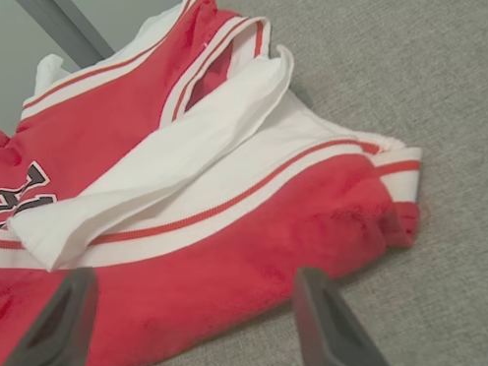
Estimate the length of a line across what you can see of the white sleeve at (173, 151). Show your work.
Real span: about 12.3 cm
Endpoints: (25, 249), (289, 76)
Apparent span = sqrt((289 - 25)^2 + (249 - 76)^2) = 316 px
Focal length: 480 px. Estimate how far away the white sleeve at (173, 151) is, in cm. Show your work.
Distance from the camera = focal length * real span / apparent span = 480 * 12.3 / 316 = 18.7 cm
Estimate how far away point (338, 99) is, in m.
0.19
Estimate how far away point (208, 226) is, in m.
0.17
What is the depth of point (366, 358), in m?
0.08
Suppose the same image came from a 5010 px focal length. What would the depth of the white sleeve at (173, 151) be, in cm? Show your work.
Distance from the camera = focal length * real span / apparent span = 5010 * 12.3 / 316 = 195.0 cm
